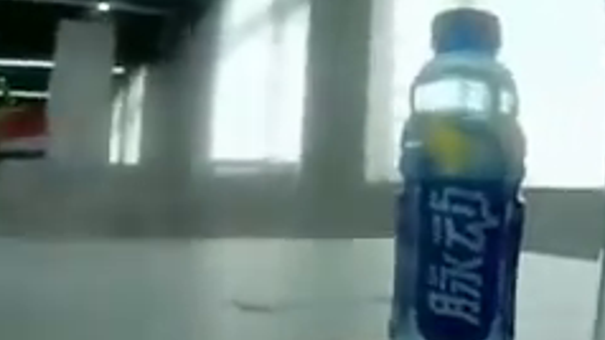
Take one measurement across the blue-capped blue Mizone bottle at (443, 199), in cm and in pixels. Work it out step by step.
Physical size ≈ 6.6 cm
Edge pixels: (397, 197), (521, 204)
Apparent size = √((521 - 397)² + (204 - 197)²) = 124 px
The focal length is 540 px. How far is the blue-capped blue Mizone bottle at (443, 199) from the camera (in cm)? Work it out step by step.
Depth = focal length · physical size / apparent size = 540 · 6.6 / 124 = 28.7 cm
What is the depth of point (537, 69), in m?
1.779
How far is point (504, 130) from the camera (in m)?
0.269
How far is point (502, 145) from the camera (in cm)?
26.8
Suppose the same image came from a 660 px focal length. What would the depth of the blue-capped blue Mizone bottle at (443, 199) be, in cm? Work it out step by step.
Depth = focal length · physical size / apparent size = 660 · 6.6 / 124 = 35.1 cm
